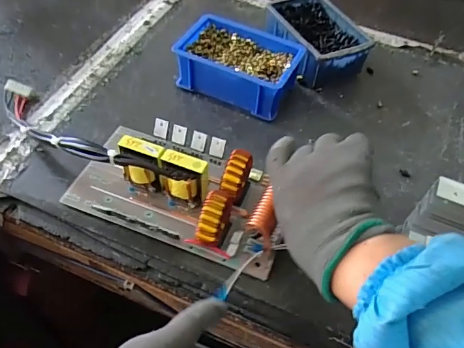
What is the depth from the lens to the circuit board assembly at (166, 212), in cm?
42.3
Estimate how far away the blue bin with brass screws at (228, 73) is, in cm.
54.4
